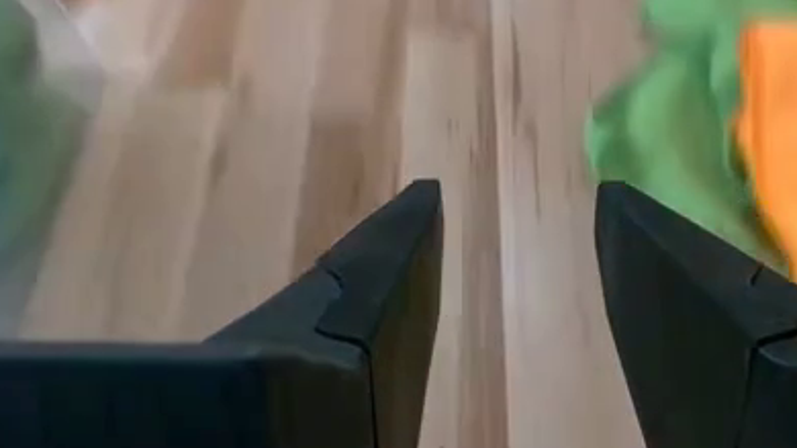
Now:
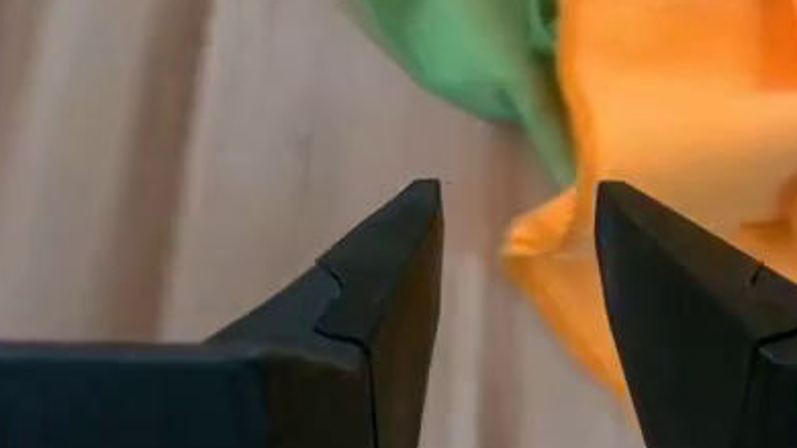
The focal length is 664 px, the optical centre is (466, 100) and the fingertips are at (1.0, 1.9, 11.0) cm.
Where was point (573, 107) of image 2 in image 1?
[782, 242]
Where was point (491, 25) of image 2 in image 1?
[701, 194]
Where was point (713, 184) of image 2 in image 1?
out of view
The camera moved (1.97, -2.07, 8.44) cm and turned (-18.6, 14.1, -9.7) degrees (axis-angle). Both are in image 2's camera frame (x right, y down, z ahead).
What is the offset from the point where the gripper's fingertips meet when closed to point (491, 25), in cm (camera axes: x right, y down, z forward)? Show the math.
In image 1: (701, 194)
Lens distortion: small
Without the rotation = (701, 194) rotated by (18.6, -14.1, 9.7) degrees = (528, 0)
Shift in x = 528 - 491 = 37 px
Pixels from centre = 528 - 466 = 62 px
Depth = (focal length * move right - pixels from centre * move ahead) / shift = (664 * 1.97 - 62 * 8.44) / 37 = (1308.08 - 523.28) / 37 = 784.8 / 37 = 21.2 cm
Right of the camera = (x - centre x) * depth / focal length = (491 - 466) * 21.2 / 664 = 0.8 cm
Down from the camera = (y - centre y) * depth / focal length = (25 - 100) * 21.2 / 664 = -2.4 cm
From the fingertips = (right, down, depth) - fingertips = (0.8, -2.4, 21.2) - (1.0, 1.9, 11.0) = (-0.2, -4.3, 10.2) cm
Between the fingers? no
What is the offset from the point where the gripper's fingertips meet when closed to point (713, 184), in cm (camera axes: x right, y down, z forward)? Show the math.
In image 1: out of view, so can't triangulate
Depth by eye ~ 17.2 cm
Right of the camera = (x - centre x) * depth / focal length = (713 - 466) * 17.2 / 664 = 6.4 cm
Down from the camera = (y - centre y) * depth / focal length = (184 - 100) * 17.2 / 664 = 2.2 cm
From the fingertips = (right, down, depth) - fingertips = (6.4, 2.2, 17.2) - (1.0, 1.9, 11.0) = (5.4, 0.3, 6.2) cm
Between the fingers? no
